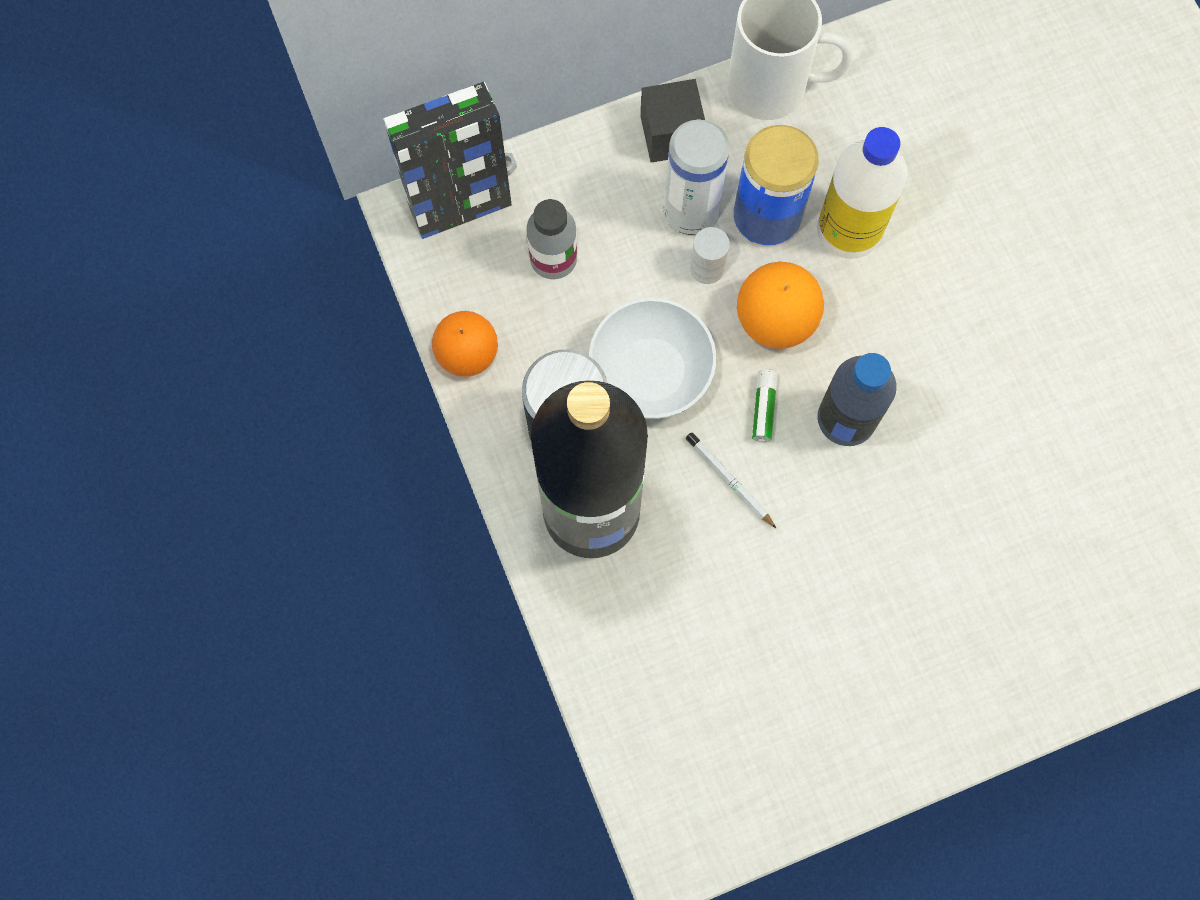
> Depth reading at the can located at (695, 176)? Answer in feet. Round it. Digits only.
4
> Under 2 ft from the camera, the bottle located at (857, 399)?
No.
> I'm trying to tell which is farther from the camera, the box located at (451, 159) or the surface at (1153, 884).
surface at (1153, 884)
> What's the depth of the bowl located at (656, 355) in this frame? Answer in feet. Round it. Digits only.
4
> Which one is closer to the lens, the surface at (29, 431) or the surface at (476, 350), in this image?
surface at (476, 350)
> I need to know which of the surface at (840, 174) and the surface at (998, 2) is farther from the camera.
surface at (998, 2)
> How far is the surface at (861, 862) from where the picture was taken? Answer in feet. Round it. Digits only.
6
